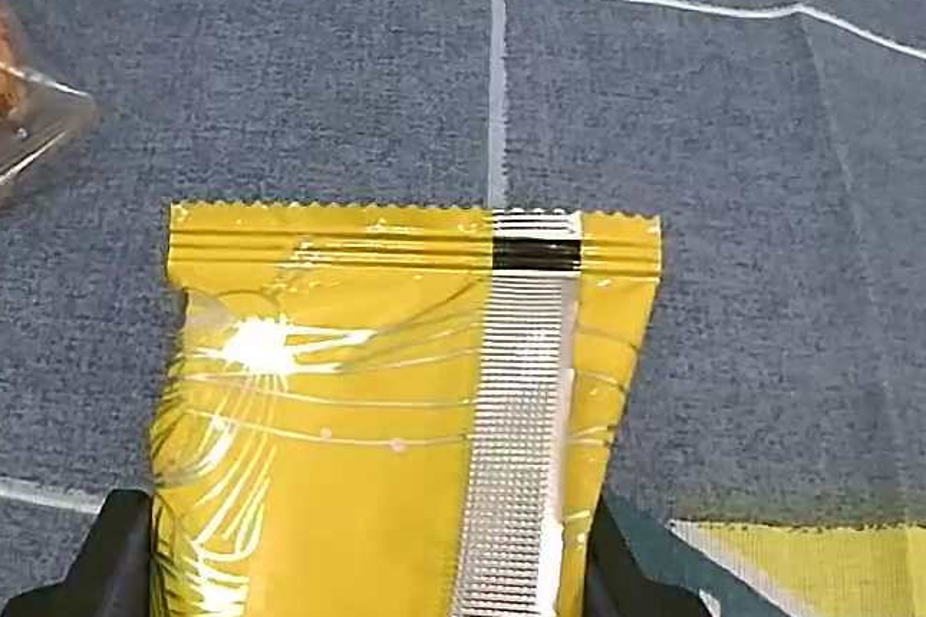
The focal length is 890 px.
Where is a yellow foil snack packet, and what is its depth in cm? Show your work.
Pixel: (391, 403)
Edges: (156, 524), (582, 564)
Size in pixels = √((582 - 156)² + (564 - 524)²) = 428 px
Real size ≈ 5.3 cm
Distance from the camera = focal length · real size / size in pixels = 890 · 5.3 / 428 = 11.0 cm
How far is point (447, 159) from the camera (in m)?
0.160
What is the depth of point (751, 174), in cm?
15.8
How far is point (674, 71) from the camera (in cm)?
17.2
